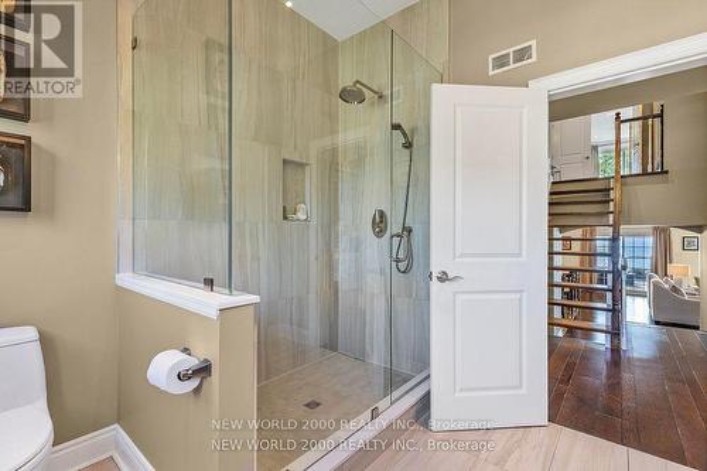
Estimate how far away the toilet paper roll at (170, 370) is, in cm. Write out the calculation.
Edge pixels: (146, 378), (200, 378)
Actual size ≈ 18.5 cm
Size in pixels = 200 - 146 = 54 px
Focal length ≈ 340 px
Distance from the camera = focal length × actual size / size in pixels = 340 × 18.5 / 54 = 116.5 cm
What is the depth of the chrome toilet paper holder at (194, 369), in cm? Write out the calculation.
Edge pixels: (177, 372), (211, 372)
Actual size ≈ 11.6 cm
Size in pixels = 211 - 177 = 34 px
Distance from the camera = focal length × actual size / size in pixels = 340 × 11.6 / 34 = 116.0 cm
